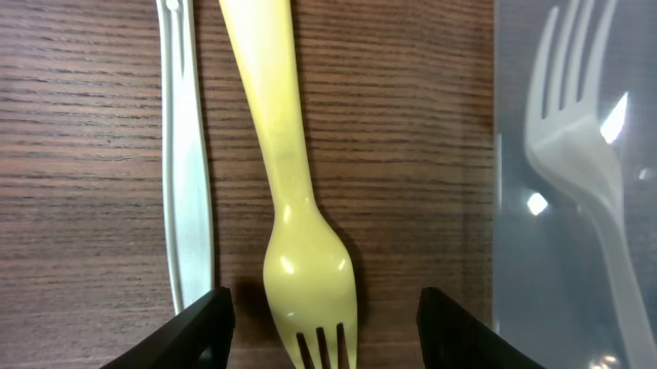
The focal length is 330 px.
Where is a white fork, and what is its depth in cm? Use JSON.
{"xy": [580, 169], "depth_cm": 11.2}
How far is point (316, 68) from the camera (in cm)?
10.1
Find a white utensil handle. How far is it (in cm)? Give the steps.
Position in the image: (186, 154)
Edges: (162, 157), (205, 154)
Span in pixels = √((205 − 162)² + (157 − 154)²) = 43 px
True span ≈ 1.2 cm
Depth = focal length × true span ÷ span in pixels = 330 × 1.2 ÷ 43 = 9.2 cm
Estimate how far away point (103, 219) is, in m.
0.097
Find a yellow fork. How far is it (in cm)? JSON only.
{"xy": [290, 195], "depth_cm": 9.6}
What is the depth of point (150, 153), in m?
0.097
